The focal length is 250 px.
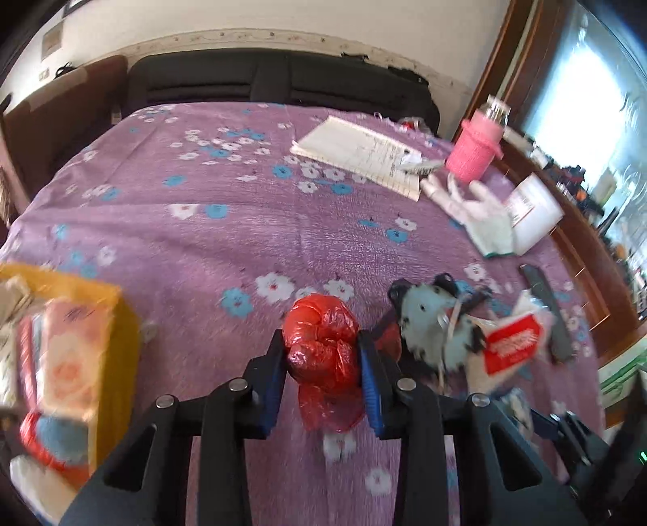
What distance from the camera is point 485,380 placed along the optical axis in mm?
154

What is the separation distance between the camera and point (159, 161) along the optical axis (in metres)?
0.25

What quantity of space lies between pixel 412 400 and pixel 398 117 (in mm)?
1481

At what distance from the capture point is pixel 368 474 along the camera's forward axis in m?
0.12

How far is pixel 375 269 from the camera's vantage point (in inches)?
8.48

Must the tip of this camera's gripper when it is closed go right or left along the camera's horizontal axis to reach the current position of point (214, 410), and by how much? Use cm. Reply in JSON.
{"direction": "left", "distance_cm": 3.1}

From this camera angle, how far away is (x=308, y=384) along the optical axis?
0.10 metres

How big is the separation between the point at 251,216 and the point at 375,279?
0.12 meters

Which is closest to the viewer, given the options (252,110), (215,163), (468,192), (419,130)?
(215,163)

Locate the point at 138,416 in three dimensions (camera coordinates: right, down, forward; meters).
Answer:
(-0.113, 0.089, 0.102)

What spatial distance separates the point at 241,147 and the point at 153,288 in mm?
237

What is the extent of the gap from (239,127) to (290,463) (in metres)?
0.43

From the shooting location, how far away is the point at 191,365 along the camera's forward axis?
134 mm

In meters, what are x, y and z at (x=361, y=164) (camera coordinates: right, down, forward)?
(0.055, -0.152, 0.327)

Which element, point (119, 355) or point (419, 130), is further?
point (419, 130)

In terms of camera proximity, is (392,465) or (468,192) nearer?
(392,465)

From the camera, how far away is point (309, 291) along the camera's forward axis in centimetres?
18.7

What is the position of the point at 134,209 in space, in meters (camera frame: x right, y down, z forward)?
(-0.188, -0.062, 0.192)

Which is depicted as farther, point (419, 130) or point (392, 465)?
point (419, 130)

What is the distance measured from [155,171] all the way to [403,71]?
59.78 inches

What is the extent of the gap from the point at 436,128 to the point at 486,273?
4.610ft

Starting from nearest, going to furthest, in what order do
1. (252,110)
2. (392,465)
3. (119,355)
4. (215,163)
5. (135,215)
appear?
(119,355)
(392,465)
(135,215)
(215,163)
(252,110)

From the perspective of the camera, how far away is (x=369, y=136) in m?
0.40

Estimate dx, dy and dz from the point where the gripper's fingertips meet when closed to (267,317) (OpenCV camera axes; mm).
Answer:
(-38, -3, 36)

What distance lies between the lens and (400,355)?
12.2cm

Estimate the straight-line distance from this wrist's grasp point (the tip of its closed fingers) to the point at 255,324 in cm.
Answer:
5.5

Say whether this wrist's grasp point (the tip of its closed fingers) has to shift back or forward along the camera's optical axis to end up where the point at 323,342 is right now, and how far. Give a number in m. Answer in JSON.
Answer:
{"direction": "back", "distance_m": 0.028}
